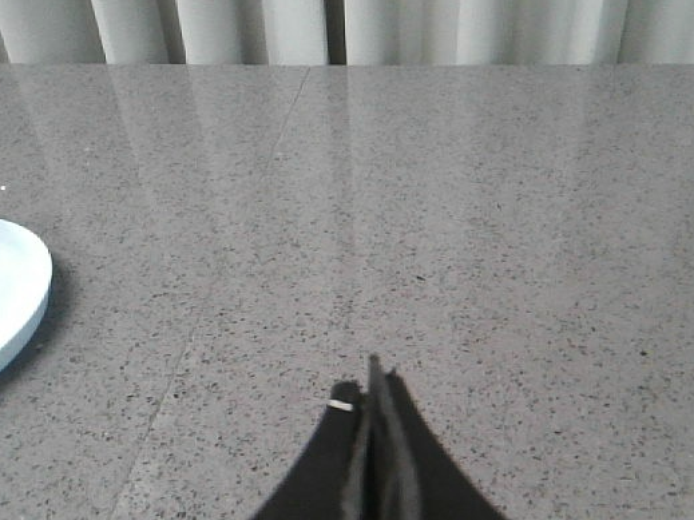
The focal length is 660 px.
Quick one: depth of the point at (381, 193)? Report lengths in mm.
474 mm
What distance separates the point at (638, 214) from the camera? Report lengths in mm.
437 mm
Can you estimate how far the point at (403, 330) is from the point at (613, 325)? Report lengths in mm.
112 mm
